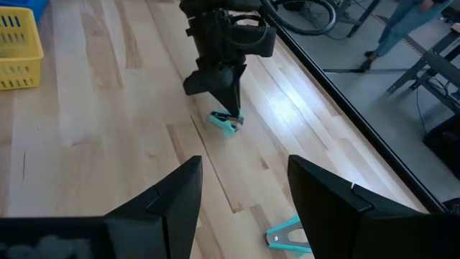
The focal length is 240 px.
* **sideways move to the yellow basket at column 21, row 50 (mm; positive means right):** -319
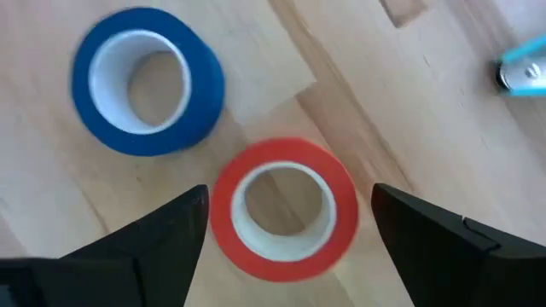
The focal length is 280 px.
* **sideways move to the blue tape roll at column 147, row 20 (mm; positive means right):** -60
